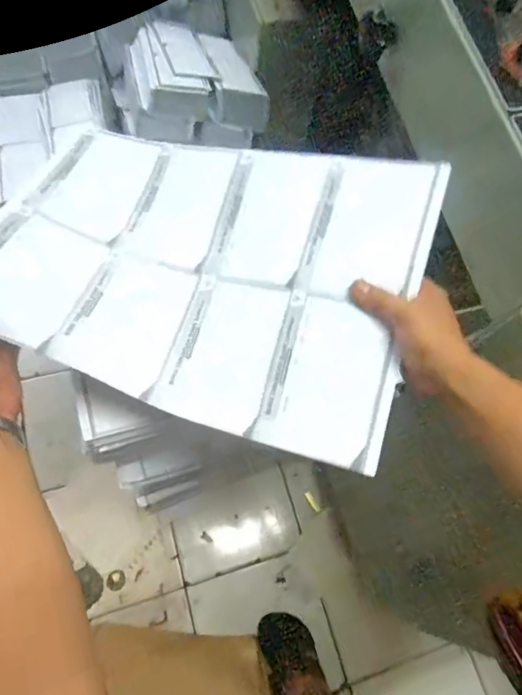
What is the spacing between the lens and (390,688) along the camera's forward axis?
1.019 metres

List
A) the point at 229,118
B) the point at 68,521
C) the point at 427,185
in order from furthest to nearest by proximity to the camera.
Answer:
the point at 68,521
the point at 229,118
the point at 427,185

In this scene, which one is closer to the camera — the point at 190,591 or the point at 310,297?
the point at 310,297

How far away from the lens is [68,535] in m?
1.055

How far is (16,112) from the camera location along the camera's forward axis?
37.74 inches

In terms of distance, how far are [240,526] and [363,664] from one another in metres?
0.400

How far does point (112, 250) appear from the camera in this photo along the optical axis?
1.691 ft

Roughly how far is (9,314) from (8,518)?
18.6 cm

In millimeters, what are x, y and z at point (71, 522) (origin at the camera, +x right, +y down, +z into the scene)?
(-431, 399, 1057)

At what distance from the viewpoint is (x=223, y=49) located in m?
1.049

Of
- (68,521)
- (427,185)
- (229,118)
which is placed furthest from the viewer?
(68,521)

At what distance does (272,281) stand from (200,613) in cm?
87.4

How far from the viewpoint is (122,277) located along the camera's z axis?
50.3cm

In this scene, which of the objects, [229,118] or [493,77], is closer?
[493,77]

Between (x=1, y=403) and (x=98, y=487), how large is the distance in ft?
2.355

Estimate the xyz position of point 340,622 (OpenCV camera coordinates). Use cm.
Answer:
(18.2, 63.3, 106.8)

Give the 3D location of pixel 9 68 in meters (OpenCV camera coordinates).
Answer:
(-0.526, -0.583, 0.969)

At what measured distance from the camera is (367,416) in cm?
43.3

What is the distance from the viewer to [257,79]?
1000mm

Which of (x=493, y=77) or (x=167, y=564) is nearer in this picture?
(x=493, y=77)

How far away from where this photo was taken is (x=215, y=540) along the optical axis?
111.2 centimetres

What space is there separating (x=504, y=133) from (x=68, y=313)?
1.564 feet

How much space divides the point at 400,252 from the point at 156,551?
36.60 inches
